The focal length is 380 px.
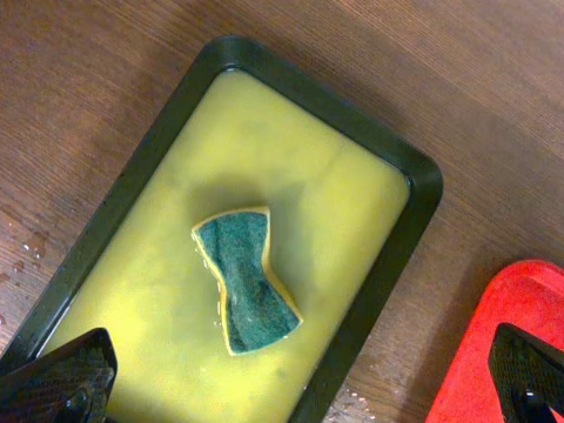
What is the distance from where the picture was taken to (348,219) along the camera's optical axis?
28.8 cm

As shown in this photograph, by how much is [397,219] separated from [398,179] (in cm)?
3.1

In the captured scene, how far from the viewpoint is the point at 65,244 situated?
0.27m

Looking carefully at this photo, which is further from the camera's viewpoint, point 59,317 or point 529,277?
point 529,277

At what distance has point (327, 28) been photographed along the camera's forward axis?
11.74 inches

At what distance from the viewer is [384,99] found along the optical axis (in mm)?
301

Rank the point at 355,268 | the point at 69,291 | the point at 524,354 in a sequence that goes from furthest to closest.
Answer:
the point at 355,268, the point at 69,291, the point at 524,354

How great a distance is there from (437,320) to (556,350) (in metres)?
0.24

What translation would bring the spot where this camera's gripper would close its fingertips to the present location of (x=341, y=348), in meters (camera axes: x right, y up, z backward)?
(0.037, -0.063, -0.173)

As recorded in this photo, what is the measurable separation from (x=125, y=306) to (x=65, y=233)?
64 millimetres

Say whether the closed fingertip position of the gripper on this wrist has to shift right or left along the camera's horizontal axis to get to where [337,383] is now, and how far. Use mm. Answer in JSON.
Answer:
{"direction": "right", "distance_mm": 32}

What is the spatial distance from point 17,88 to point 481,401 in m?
0.42

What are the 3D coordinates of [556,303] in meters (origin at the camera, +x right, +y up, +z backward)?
(0.234, -0.079, -0.308)

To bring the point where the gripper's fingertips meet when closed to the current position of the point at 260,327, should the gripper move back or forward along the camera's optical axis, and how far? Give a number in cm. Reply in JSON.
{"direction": "forward", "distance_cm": 15.4}

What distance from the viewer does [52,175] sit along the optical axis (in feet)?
0.88

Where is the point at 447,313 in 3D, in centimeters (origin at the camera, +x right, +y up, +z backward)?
(13.3, -8.2, -29.9)

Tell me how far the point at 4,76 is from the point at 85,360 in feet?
0.87

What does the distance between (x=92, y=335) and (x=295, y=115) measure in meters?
0.23

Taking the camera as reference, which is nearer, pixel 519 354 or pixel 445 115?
pixel 519 354

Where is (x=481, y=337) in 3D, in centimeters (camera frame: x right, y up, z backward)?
(16.2, -10.3, -29.8)

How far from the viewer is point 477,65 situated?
12.31 inches

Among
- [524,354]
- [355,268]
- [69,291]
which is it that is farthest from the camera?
[355,268]

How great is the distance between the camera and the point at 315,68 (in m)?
0.29

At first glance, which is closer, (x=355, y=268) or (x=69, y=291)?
(x=69, y=291)

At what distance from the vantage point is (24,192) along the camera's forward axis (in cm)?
26.6

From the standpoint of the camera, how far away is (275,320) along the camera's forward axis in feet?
0.82

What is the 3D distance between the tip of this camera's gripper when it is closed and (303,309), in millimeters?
191
